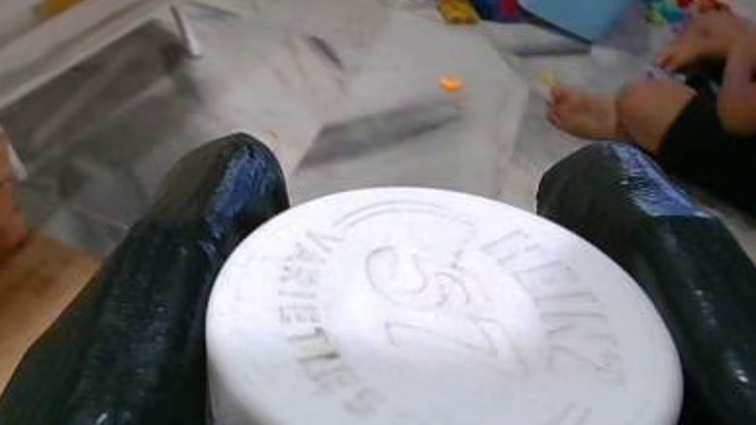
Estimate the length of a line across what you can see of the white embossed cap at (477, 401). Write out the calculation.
Real size ≈ 3.5 cm
Endpoints: (208, 401), (682, 401)
Size in the image = 682 - 208 = 474 px
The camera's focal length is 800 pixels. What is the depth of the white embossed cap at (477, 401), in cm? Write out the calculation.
Distance from the camera = focal length * real size / size in the image = 800 * 3.5 / 474 = 5.9 cm
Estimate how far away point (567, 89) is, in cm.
144.4
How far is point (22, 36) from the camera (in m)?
0.834
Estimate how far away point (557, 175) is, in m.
0.124
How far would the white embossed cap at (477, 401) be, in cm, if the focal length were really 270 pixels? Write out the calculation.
Distance from the camera = focal length * real size / size in the image = 270 * 3.5 / 474 = 2.0 cm
